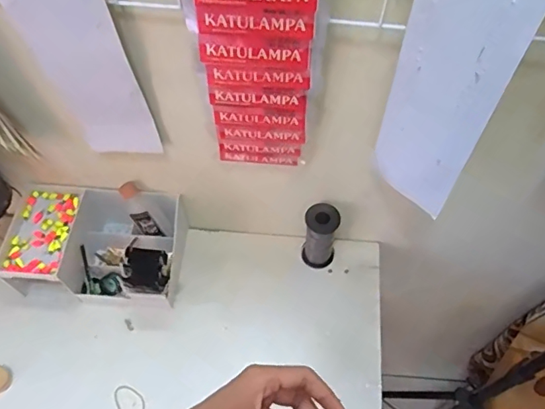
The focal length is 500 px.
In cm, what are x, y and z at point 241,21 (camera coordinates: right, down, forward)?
(-2.6, -15.3, 42.1)

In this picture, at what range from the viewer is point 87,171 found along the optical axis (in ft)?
2.31

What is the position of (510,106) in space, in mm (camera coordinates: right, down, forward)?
(253, -104, 530)

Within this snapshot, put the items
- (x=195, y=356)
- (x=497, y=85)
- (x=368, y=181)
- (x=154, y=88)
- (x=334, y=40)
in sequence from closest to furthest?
(x=497, y=85) → (x=334, y=40) → (x=154, y=88) → (x=368, y=181) → (x=195, y=356)

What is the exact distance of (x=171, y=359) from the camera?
0.72 metres

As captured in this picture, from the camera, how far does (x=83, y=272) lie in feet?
2.42

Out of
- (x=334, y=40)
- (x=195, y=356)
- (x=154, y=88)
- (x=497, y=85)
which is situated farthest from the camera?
(x=195, y=356)

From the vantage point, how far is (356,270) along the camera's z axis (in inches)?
30.47

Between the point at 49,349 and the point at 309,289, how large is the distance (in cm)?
39.3

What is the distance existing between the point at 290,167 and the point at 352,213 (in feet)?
0.46

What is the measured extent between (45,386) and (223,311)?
27.2 cm

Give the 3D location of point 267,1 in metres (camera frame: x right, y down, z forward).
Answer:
(-0.004, -0.162, 0.401)

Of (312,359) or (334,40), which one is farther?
(312,359)

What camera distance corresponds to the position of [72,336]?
73.6 cm

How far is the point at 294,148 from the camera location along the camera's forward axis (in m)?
0.59

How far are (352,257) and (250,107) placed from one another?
1.159 ft

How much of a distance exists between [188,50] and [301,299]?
0.41 m

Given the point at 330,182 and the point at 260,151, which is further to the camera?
the point at 330,182

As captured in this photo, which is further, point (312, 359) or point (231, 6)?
point (312, 359)

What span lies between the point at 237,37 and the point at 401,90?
0.539 ft

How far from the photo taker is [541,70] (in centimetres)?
48.9

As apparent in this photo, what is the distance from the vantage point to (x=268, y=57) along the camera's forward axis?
0.45 metres

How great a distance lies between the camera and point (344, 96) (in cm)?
55.4
